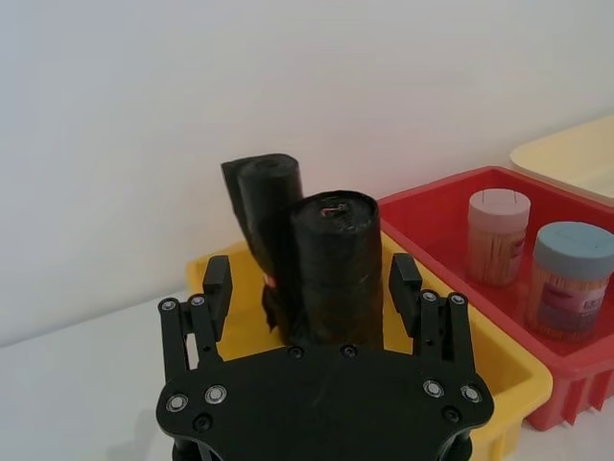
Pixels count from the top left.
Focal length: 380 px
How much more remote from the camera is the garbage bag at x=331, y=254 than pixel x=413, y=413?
0.104 m

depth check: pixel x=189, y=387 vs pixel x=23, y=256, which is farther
pixel x=23, y=256

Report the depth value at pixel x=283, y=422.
0.099 m

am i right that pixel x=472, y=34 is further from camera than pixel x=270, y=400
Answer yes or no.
yes

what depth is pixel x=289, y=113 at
0.428 m

